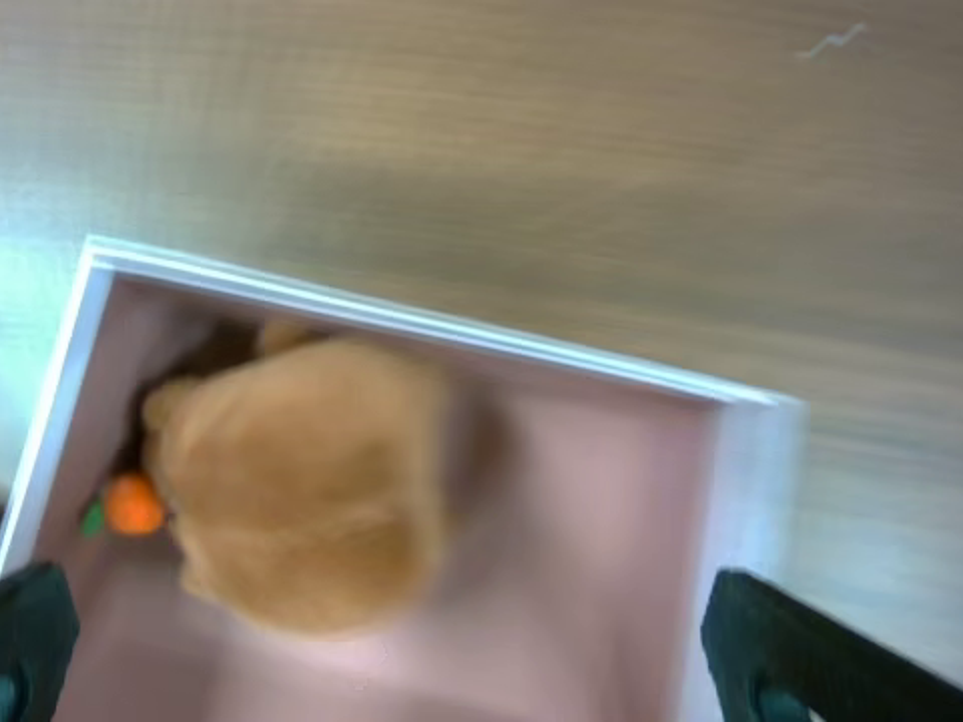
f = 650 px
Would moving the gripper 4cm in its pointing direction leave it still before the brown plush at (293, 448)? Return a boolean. True
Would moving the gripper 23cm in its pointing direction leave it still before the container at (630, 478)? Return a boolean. False
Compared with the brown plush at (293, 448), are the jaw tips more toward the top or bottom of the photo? Bottom.
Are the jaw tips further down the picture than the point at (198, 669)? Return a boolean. False.
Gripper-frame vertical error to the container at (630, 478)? Down 80mm.
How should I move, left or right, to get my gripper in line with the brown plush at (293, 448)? Left.
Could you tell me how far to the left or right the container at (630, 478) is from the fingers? Right 96mm.
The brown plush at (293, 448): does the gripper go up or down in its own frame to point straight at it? Down.
